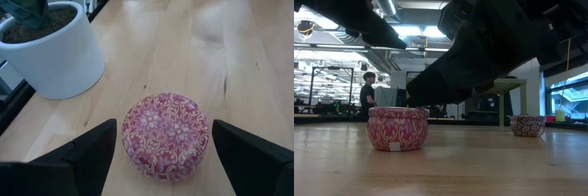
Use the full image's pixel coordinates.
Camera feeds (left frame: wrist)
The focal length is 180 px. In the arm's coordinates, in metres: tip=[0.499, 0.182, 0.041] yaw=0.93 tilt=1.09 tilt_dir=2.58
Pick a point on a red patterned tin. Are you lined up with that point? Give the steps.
Red patterned tin: pixel (165, 134)
Spot straight below the gripper: (167, 128)
Error right in the picture ≈ -0.001 m
Error up in the picture ≈ -0.003 m
Picture right, in the arm's axes = (cos(yaw), sin(yaw)) = (cos(0.93), sin(0.93)) = (0.598, 0.802)
Picture up, in the arm's axes = (-sin(yaw), cos(yaw)) = (-0.802, 0.598)
Move = error right × picture right + error up × picture up = -0.001 × (0.598, 0.802) + (-0.003) × (-0.802, 0.598) = (0.002, -0.003) m
Target = tip + move = (0.499, 0.182) + (0.002, -0.003) = (0.501, 0.179) m
Distance to move = √(0.002² + (-0.003)²) = 0.004 m
Lined up (within 0.02 m)? 0.004 < 0.02, so yes
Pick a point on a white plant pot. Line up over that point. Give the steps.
White plant pot: pixel (53, 52)
Spot straight below the gripper: (167, 128)
Error right in the picture ≈ -0.102 m
Error up in the picture ≈ 0.083 m
Picture right, in the arm's axes = (cos(yaw), sin(yaw)) = (cos(0.93), sin(0.93)) = (0.598, 0.802)
Picture up, in the arm's axes = (-sin(yaw), cos(yaw)) = (-0.802, 0.598)
Move = error right × picture right + error up × picture up = -0.102 × (0.598, 0.802) + 0.083 × (-0.802, 0.598) = (-0.128, -0.032) m
Target = tip + move = (0.499, 0.182) + (-0.128, -0.032) = (0.371, 0.150) m
Distance to move = √((-0.128)² + (-0.032)²) = 0.132 m
Already lined up (within 0.02 m)? 0.132 ≥ 0.02, so no
